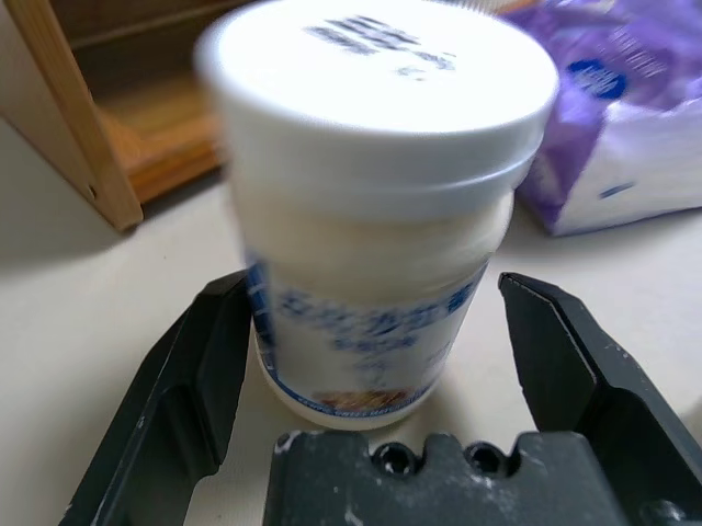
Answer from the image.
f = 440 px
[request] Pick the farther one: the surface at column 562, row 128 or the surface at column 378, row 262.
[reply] The surface at column 562, row 128
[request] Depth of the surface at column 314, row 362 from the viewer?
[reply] Approximately 0.091 m
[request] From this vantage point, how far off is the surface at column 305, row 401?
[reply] Approximately 0.104 m
